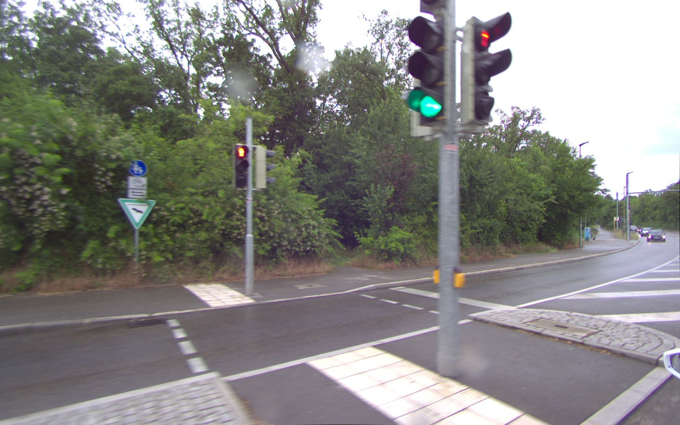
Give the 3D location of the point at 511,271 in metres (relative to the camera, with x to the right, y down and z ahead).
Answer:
(5.68, 1.84, 11.72)

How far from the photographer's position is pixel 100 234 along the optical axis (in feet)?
29.6

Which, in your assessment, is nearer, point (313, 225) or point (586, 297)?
point (586, 297)

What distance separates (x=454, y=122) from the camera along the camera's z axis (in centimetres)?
345

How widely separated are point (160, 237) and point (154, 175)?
268 cm

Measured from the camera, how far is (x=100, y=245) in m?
8.84

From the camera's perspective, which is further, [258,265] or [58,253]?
[258,265]

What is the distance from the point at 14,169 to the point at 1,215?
1.57 meters

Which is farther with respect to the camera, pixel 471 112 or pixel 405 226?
pixel 405 226

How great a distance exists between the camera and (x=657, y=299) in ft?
22.8

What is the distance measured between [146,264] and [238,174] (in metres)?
4.00

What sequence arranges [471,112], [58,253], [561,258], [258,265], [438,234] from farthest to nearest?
[561,258] > [258,265] > [58,253] > [438,234] > [471,112]

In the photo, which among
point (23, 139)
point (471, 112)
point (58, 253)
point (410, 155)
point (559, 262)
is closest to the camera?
point (471, 112)

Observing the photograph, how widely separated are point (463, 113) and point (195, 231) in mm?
8378

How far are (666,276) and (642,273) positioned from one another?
3.20 feet

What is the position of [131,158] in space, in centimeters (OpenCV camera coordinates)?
(-542, -141, 894)

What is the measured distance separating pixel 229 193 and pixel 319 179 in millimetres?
9630

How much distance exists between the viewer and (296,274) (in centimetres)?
1098

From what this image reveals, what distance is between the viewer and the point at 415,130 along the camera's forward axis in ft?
11.8

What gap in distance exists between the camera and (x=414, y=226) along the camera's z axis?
1499 centimetres

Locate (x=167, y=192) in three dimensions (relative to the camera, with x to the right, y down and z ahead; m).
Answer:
(-5.07, -0.63, 10.12)

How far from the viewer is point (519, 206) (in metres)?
21.6

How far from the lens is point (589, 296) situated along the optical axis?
24.0ft
